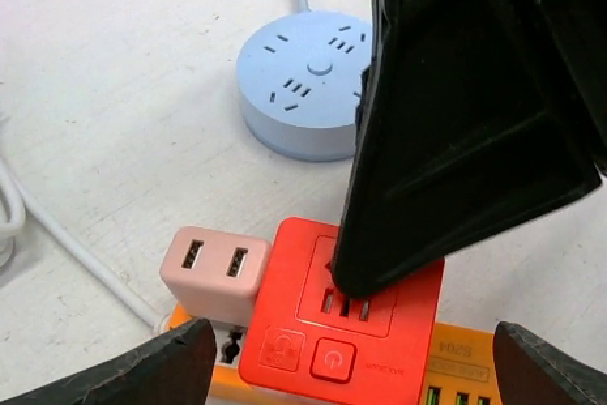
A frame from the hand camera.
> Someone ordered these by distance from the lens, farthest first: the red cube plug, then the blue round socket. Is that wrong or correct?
Wrong
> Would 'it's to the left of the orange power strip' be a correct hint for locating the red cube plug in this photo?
Yes
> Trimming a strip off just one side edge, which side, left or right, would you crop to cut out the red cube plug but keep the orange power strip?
Left
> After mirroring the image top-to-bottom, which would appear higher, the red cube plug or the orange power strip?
The orange power strip
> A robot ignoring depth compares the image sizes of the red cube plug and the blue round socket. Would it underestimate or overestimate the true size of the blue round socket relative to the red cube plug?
Underestimate
